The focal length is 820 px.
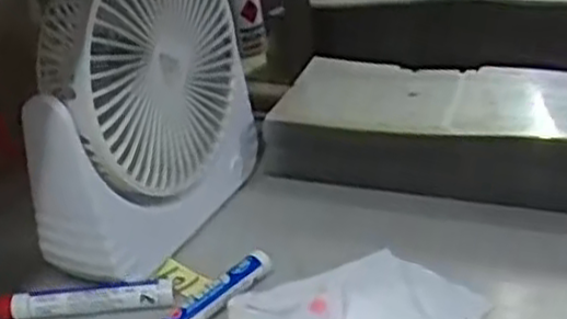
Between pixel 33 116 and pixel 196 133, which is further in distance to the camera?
pixel 196 133

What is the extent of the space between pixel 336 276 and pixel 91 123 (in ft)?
0.571

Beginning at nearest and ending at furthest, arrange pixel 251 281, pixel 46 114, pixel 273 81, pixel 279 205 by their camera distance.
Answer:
1. pixel 46 114
2. pixel 251 281
3. pixel 279 205
4. pixel 273 81

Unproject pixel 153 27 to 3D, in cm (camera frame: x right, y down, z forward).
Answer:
(-8.2, -8.3, 51.5)

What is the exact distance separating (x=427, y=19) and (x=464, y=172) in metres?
0.255

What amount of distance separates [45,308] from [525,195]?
0.335 m

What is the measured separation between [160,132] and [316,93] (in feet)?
0.572

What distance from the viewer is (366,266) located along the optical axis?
511 millimetres

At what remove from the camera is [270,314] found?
0.485m

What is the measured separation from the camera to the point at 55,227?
1.683 feet

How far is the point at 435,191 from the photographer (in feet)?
2.000

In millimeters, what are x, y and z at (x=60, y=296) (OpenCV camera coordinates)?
(-138, 85, 511)

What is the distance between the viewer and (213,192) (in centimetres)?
61.0

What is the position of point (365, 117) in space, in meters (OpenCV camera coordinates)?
(0.061, -0.031, 0.608)

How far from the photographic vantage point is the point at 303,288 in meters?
0.495

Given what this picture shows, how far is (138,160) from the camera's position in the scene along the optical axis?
0.512m

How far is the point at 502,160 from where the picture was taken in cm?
56.8

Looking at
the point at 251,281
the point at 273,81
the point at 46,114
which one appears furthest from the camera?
the point at 273,81

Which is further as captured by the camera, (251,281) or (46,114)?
(251,281)

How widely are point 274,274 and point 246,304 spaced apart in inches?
1.85

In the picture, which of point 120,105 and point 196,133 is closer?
point 120,105

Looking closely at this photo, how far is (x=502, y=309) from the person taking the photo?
0.486 meters

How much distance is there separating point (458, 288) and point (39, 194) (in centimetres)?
26.4
